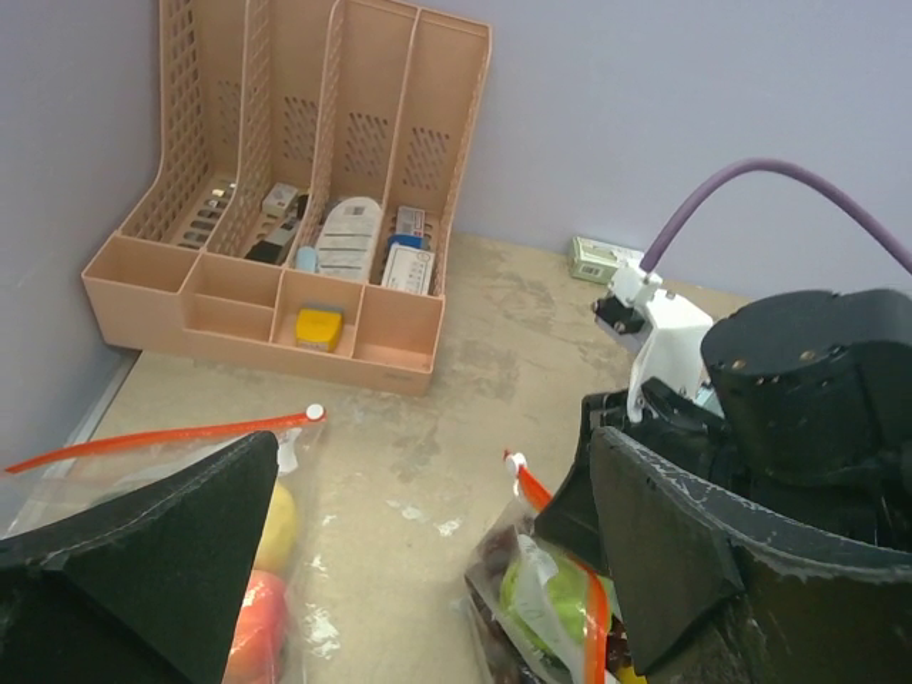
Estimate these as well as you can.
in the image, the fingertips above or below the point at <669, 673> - above
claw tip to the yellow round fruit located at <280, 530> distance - 30.9cm
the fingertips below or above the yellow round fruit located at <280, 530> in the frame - above
